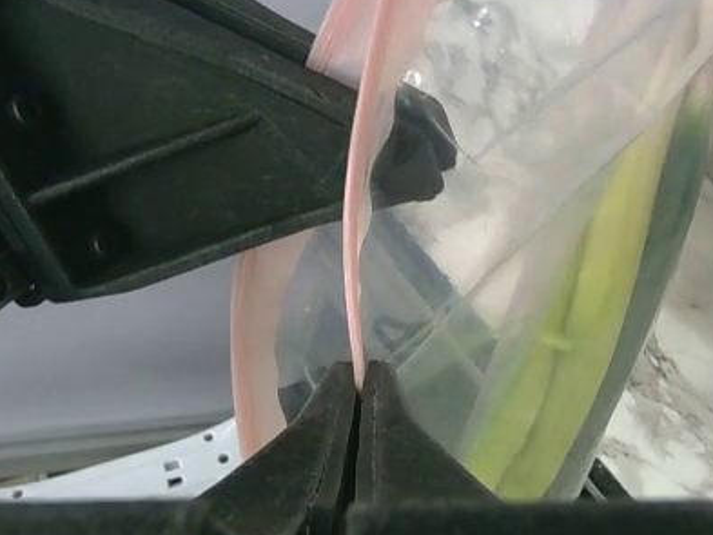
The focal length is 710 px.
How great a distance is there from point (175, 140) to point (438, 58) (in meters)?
0.45

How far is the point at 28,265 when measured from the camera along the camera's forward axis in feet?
0.49

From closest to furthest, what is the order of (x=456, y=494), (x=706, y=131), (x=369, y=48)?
1. (x=456, y=494)
2. (x=369, y=48)
3. (x=706, y=131)

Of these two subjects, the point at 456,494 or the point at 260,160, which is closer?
the point at 456,494

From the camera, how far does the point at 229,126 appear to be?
5.26 inches

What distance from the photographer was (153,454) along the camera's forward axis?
427mm

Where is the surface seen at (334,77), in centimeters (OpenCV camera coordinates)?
(-0.4, -3.5, 13.2)

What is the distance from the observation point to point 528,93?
46.4 centimetres

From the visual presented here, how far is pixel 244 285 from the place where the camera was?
165mm

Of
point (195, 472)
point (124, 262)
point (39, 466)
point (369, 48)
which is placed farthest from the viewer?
point (39, 466)

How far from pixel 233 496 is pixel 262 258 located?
0.284ft

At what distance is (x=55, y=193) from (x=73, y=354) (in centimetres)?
59.6

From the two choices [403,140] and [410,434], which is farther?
[403,140]

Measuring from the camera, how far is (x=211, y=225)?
14.5 cm

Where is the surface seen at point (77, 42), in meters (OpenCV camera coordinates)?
(-0.051, -0.041, 0.132)

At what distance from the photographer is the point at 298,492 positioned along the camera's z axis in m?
0.08

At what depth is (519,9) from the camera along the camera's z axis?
472 millimetres

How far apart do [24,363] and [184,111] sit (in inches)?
24.29

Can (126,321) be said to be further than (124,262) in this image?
Yes

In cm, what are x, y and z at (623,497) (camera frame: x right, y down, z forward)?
(15.1, 13.1, 39.2)

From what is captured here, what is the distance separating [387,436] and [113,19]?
0.278 ft

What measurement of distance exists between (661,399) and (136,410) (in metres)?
0.55

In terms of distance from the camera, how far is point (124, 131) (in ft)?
0.46
